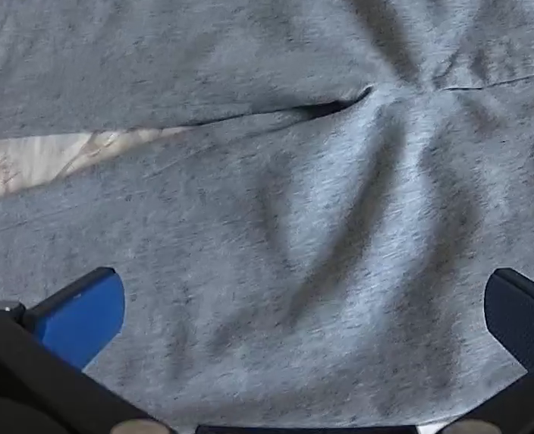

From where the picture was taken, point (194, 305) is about 36.4 cm away.
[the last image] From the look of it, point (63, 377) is 7.5 cm from the camera.
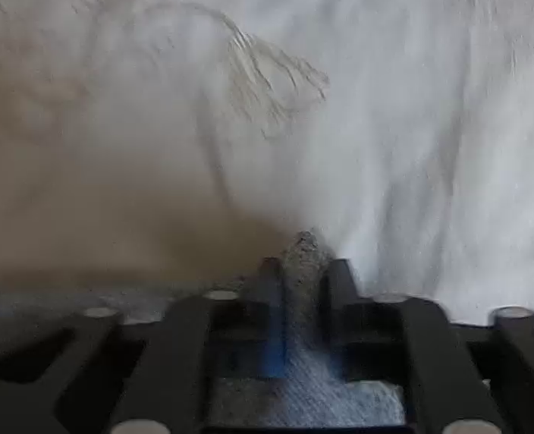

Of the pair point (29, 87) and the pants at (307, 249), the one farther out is point (29, 87).
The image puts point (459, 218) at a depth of 15.9 cm.
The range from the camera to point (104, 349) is 8.4 cm.
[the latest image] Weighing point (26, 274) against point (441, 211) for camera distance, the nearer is point (441, 211).
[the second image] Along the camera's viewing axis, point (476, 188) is 15.9 cm out.
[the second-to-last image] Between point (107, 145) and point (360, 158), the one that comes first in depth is point (360, 158).
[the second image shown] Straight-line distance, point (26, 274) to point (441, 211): 15.2 cm.
